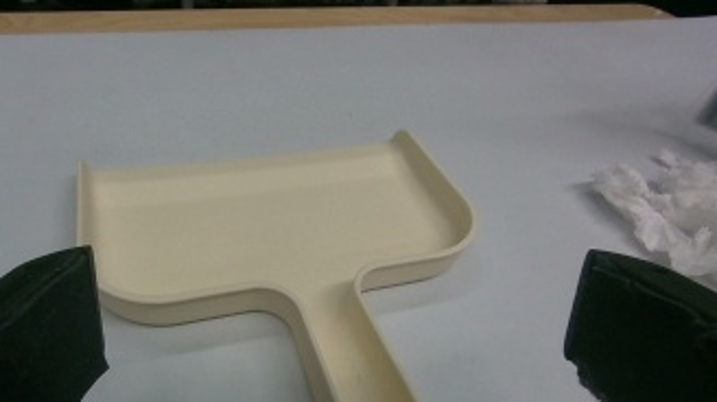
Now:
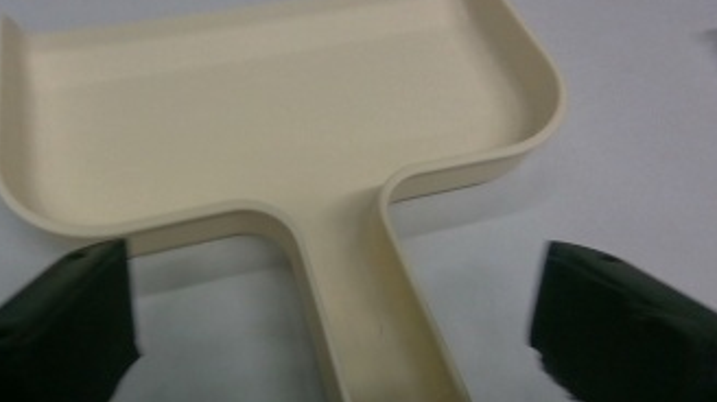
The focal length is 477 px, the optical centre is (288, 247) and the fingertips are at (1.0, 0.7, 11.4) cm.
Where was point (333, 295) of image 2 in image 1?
[325, 352]
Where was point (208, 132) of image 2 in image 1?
[229, 238]
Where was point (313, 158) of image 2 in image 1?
[306, 257]
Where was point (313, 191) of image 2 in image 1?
[307, 279]
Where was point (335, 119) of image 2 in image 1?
[320, 231]
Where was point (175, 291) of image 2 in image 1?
[207, 350]
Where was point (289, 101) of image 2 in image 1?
[287, 219]
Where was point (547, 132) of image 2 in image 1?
[466, 241]
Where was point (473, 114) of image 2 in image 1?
[415, 231]
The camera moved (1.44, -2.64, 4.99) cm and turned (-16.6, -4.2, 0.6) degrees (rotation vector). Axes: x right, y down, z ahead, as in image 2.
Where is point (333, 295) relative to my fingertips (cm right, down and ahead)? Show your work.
Same point in image 1: (325, 352)
Lens distortion: small
Without the rotation = (325, 352) rotated by (16.6, 4.2, -0.6) degrees = (360, 212)
Parallax in y = 212 - 295 = -83 px
Pixels from centre = 212 - 247 = -35 px
Depth = (focal length * move down - pixels from centre * move ahead) / parallax = (477 * (-2.64) - (-35) * 4.99) / (-83) = (-1259.28 - (-174.65)) / (-83) = -1084.63 / (-83) = 13.1 cm
Right of the camera = (x - centre x) * depth / focal length = (333 - 288) * 13.1 / 477 = 1.2 cm
Down from the camera = (y - centre y) * depth / focal length = (295 - 247) * 13.1 / 477 = 1.3 cm
Offset = (right, down, depth) - fingertips = (1.2, 1.3, 13.1) - (1.0, 0.7, 11.4) = (0.2, 0.6, 1.7) cm
Would the fingertips close on that exact spot? maybe
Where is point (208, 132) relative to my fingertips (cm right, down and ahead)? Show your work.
Same point in image 1: (229, 238)
Lens distortion: small
Without the rotation = (229, 238) rotated by (16.6, 4.2, -0.6) degrees = (262, 96)
Parallax in x = 262 - 208 = 54 px
Pixels from centre = 262 - 288 = -26 px
Depth = (focal length * move right - pixels from centre * move ahead) / parallax = (477 * 1.44 - (-26) * 4.99) / 54 = (686.88 - (-129.74)) / 54 = 816.62 / 54 = 15.1 cm
Right of the camera = (x - centre x) * depth / focal length = (208 - 288) * 15.1 / 477 = -2.5 cm
Down from the camera = (y - centre y) * depth / focal length = (132 - 247) * 15.1 / 477 = -3.6 cm
Offset = (right, down, depth) - fingertips = (-2.5, -3.6, 15.1) - (1.0, 0.7, 11.4) = (-3.5, -4.3, 3.7) cm
Would the fingertips close on that exact spot? no
